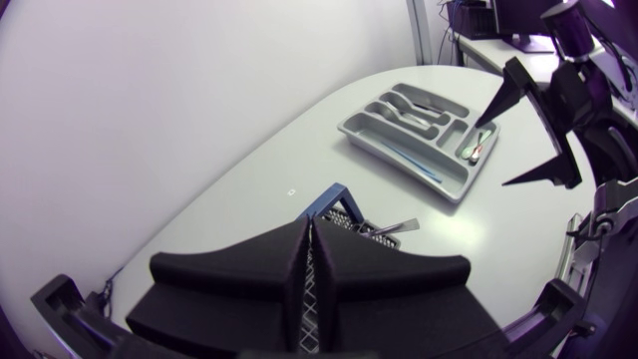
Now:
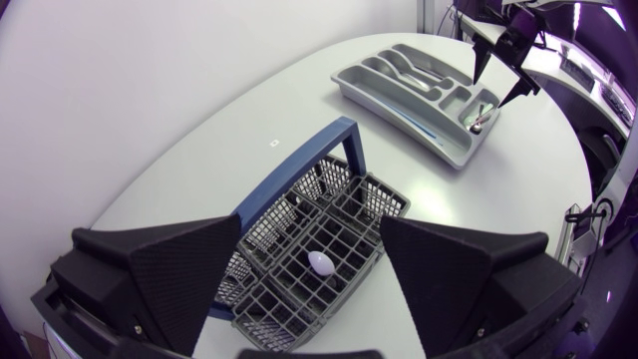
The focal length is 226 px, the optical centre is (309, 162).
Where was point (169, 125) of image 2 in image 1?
[195, 177]
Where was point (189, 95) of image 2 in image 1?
[211, 149]
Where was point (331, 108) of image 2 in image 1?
[340, 155]
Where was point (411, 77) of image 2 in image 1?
[411, 116]
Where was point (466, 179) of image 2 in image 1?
[463, 211]
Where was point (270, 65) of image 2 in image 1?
[282, 116]
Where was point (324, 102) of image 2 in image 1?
[333, 150]
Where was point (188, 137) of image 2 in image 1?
[213, 187]
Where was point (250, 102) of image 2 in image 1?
[267, 153]
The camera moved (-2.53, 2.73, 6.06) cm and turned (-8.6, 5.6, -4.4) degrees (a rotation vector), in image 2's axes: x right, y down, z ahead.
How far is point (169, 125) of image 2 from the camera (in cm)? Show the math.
Match in image 1: (195, 177)
Lens distortion: too large to triangulate
Depth ~ 56.3 cm
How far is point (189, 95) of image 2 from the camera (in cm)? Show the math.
Match in image 1: (211, 149)
Lens distortion: too large to triangulate
Depth ~ 55.9 cm
